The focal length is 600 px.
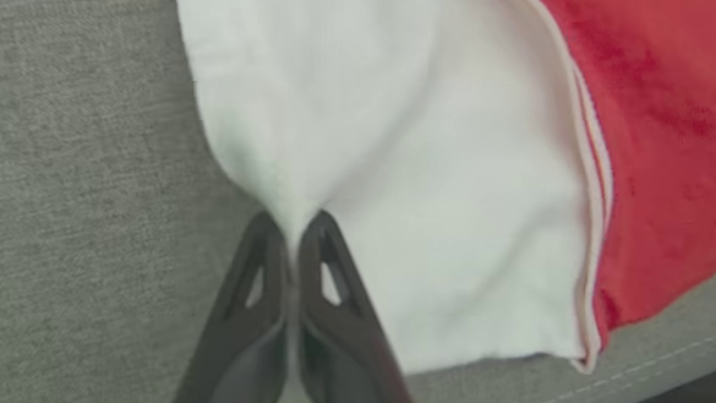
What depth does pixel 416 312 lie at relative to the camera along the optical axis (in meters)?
0.150

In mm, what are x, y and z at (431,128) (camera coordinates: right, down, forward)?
(18, -19, 154)

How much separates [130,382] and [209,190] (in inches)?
1.80

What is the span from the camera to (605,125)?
17.5 centimetres

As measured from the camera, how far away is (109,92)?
12.6 centimetres

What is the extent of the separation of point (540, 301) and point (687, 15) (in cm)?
9.5

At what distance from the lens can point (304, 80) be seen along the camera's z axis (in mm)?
138

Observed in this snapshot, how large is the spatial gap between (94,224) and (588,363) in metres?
0.134

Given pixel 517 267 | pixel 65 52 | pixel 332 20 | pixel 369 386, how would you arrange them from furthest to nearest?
pixel 517 267 > pixel 332 20 > pixel 65 52 > pixel 369 386

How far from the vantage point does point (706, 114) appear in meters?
0.182

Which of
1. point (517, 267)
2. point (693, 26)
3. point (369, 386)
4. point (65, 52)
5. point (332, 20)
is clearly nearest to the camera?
point (369, 386)

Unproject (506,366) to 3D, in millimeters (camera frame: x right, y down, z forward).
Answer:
(39, 44, 168)

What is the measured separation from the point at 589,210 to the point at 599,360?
0.144 ft

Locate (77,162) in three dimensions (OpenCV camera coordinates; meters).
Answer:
(-0.060, -0.009, 0.122)

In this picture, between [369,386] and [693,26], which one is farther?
[693,26]

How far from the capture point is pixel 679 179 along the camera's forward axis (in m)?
0.182

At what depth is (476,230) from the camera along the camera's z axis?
0.157 metres

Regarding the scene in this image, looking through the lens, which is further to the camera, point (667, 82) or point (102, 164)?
point (667, 82)

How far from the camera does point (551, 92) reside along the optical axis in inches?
6.67

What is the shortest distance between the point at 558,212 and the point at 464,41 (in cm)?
5.2

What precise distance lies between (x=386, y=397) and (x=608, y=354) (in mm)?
130

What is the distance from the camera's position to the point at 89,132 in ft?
0.406

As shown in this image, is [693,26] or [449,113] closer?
[449,113]
